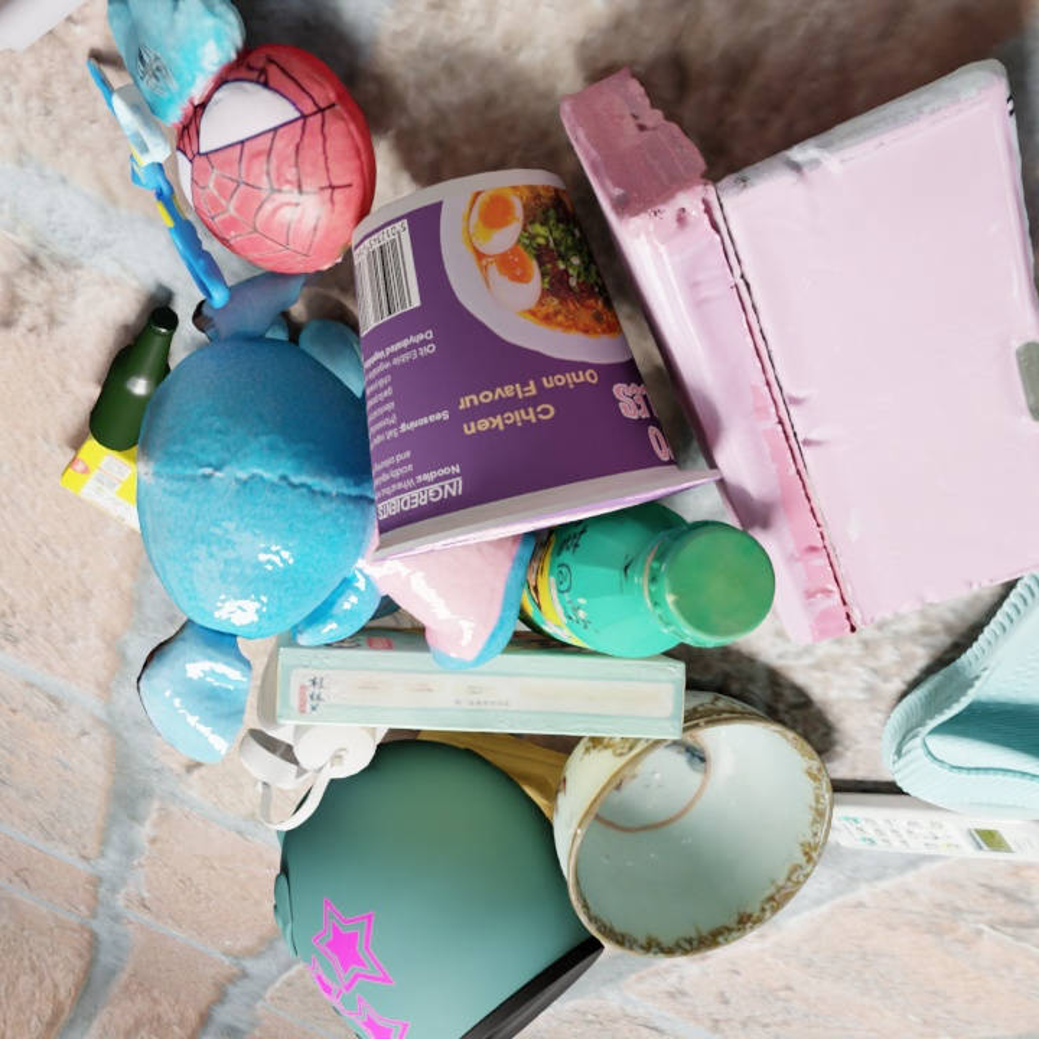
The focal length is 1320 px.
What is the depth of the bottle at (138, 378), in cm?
70.4
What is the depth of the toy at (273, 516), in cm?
57.5
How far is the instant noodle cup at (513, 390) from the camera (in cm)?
48.8
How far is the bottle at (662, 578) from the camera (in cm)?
57.0
